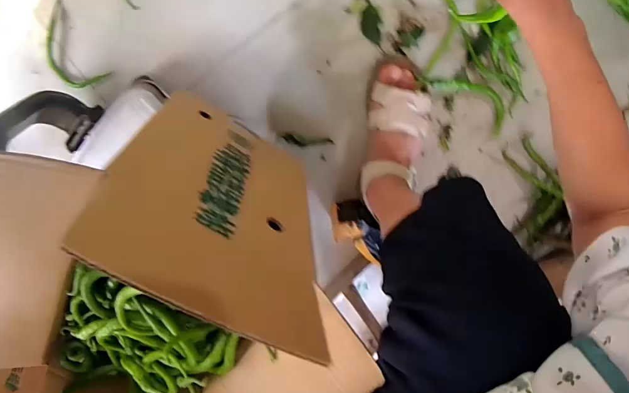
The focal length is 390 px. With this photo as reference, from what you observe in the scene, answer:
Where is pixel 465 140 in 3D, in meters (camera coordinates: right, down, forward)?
(0.247, -0.094, 0.595)

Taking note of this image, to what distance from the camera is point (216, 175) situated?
335 mm

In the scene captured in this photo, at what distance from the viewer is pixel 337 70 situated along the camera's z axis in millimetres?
529

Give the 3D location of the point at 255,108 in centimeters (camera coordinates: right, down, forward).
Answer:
(-8.7, -12.7, 54.5)

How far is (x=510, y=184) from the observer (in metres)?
0.632

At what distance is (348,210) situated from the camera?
62.6cm

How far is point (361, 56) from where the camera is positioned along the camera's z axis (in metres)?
0.516

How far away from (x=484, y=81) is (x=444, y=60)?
76 millimetres

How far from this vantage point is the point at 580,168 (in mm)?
263

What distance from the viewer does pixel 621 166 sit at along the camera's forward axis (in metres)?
0.238

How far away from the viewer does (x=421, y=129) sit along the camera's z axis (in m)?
0.531

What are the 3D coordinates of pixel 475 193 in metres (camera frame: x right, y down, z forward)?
(0.134, -0.003, 0.303)

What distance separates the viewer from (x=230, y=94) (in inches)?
20.80
